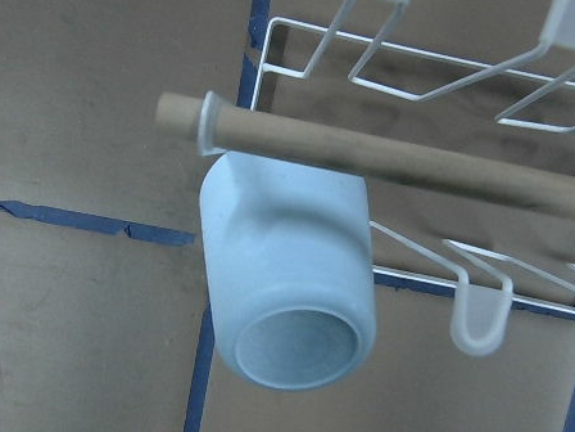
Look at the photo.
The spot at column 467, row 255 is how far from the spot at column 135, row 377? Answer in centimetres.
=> 22.0 centimetres.
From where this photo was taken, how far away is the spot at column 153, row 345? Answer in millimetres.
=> 372 millimetres.
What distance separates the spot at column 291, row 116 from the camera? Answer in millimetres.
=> 349 millimetres.
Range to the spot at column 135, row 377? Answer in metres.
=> 0.375 metres.
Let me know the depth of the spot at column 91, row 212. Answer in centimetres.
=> 36.4 centimetres.
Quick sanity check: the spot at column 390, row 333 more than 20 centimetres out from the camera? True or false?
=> True.
